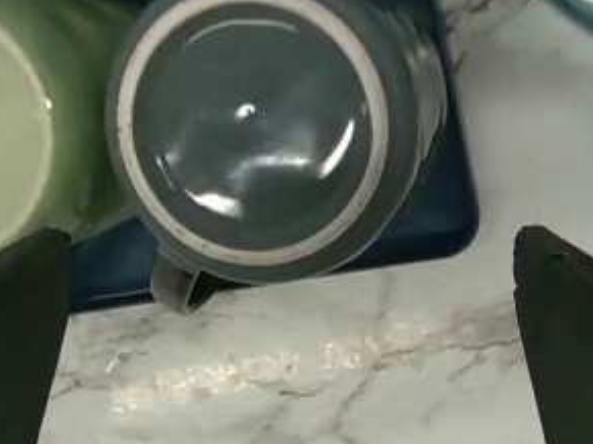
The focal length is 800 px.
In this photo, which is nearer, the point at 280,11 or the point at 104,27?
the point at 280,11

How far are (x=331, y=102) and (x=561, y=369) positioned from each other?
0.309 ft

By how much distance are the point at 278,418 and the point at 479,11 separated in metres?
0.168

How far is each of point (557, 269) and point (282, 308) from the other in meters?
0.189

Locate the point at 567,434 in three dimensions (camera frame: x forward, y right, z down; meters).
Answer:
(0.119, 0.040, 0.031)

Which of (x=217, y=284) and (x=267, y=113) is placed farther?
(x=217, y=284)

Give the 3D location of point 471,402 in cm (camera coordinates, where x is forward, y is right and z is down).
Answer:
(29.3, 6.3, 6.4)

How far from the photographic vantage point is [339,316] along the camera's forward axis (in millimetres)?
298

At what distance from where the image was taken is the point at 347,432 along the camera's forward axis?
1.006 ft

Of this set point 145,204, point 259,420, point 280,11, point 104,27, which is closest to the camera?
point 280,11

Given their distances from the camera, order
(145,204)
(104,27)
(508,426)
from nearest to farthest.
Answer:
(145,204) → (104,27) → (508,426)

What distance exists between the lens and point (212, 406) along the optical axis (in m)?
0.318

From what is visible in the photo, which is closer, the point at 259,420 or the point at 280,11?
the point at 280,11

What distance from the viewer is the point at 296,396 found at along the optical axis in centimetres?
30.9

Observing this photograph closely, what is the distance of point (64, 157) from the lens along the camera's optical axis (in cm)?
21.4

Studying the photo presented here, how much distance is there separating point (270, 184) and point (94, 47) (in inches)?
2.77

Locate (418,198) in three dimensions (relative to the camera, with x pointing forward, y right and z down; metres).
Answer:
(0.280, 0.043, -0.008)

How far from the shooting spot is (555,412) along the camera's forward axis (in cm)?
12.6

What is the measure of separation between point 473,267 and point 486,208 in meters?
0.022

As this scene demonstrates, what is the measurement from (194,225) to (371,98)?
57 mm

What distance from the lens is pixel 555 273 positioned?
0.122m

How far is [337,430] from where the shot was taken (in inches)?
12.11

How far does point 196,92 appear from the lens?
201mm
